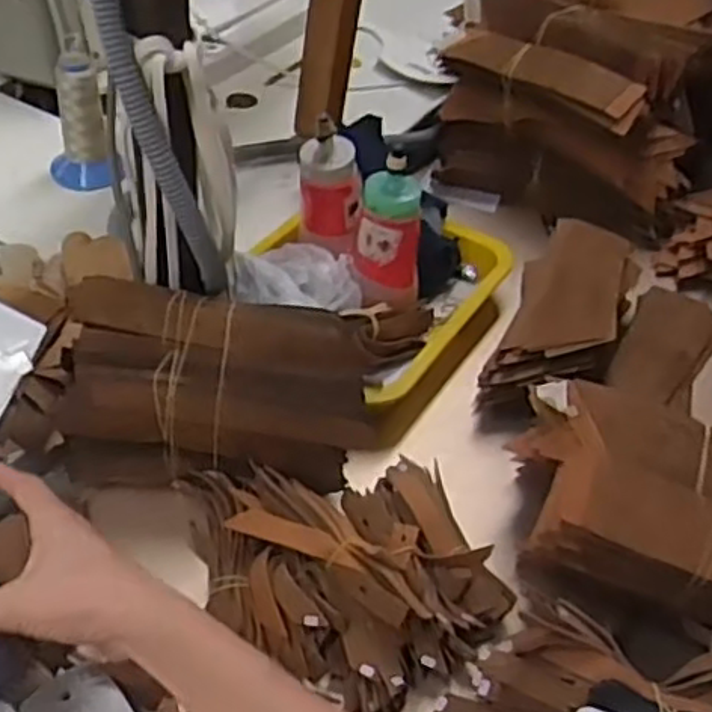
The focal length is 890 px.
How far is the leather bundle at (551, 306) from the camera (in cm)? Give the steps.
Edge pixels: (601, 229), (524, 413)
True size: about 16.8 cm
Size in pixels = sqrt((601 - 524)^2 + (413 - 229)^2) = 199 px
Depth = focal length * true size / size in pixels = 890 * 16.8 / 199 = 75.1 cm
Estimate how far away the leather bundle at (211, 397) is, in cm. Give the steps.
Edge pixels: (67, 378), (371, 429)
True size: about 21.1 cm
Size in pixels = sqrt((371 - 67)^2 + (429 - 378)^2) = 308 px
Depth = focal length * true size / size in pixels = 890 * 21.1 / 308 = 61.0 cm
